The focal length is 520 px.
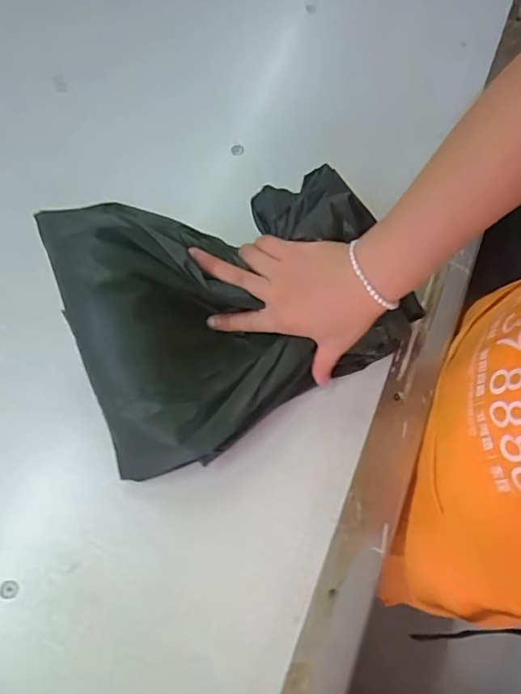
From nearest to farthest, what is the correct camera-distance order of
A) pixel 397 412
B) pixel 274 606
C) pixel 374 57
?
pixel 274 606, pixel 397 412, pixel 374 57

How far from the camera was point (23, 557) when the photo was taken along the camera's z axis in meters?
0.441

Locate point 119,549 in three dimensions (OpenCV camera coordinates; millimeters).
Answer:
(-120, 172, 444)

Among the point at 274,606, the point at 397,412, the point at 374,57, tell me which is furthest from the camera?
the point at 374,57

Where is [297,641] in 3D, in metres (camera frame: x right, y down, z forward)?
(0.030, 0.239, 0.427)

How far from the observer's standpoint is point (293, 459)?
478 mm

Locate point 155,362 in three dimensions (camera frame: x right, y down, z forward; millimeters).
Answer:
(-81, 12, 408)

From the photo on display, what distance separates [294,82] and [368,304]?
852mm

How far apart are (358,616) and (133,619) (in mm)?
188

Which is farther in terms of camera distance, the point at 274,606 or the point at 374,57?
the point at 374,57

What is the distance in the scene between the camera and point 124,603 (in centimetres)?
43.2

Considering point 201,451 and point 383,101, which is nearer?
point 201,451

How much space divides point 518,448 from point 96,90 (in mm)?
546

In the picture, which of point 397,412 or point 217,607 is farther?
point 397,412

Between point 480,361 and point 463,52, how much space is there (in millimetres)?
1020

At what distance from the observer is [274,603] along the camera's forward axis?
43.9 centimetres

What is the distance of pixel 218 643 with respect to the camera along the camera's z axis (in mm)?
428

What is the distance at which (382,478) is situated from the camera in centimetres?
47.7

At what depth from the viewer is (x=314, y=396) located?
19.42 inches

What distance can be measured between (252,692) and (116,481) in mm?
202

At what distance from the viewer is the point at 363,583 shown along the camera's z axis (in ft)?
1.481

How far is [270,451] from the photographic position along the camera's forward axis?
1.568ft

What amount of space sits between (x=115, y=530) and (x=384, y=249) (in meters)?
0.320
